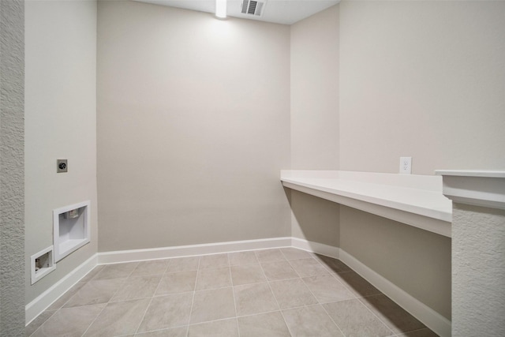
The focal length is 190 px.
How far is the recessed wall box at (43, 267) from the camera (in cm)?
128.6
